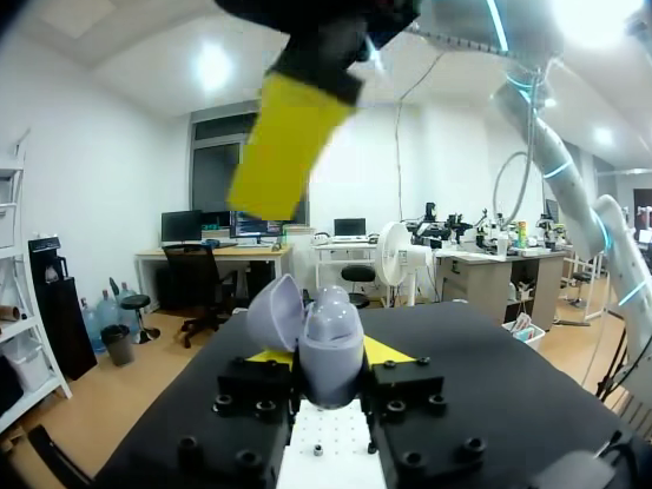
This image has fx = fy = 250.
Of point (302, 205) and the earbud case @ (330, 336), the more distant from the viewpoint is point (302, 205).
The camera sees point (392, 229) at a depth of 1.22 meters.
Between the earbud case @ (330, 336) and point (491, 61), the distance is 2.68 meters.
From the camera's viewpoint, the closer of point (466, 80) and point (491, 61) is point (491, 61).
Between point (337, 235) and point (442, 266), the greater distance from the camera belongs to point (337, 235).
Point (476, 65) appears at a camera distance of 1.57 meters.
